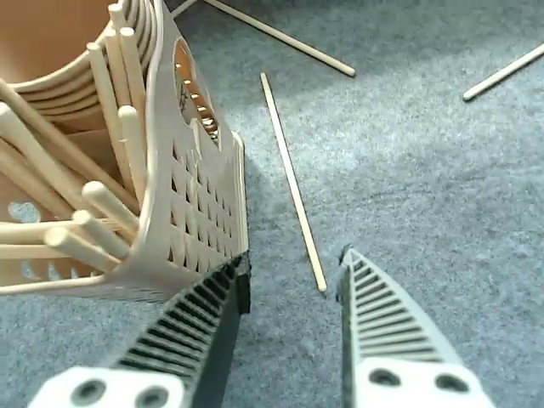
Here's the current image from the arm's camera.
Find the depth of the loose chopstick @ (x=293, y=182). 29.6 cm
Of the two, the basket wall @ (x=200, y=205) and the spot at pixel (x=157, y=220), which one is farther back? The basket wall @ (x=200, y=205)
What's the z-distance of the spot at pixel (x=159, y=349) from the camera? 8.8 cm
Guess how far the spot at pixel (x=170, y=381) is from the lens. 7.4 cm
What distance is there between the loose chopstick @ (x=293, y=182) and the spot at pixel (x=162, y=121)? 15.1 cm
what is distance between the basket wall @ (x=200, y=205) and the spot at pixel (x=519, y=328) 20.8 cm
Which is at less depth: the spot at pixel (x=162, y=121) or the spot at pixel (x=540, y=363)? The spot at pixel (x=162, y=121)
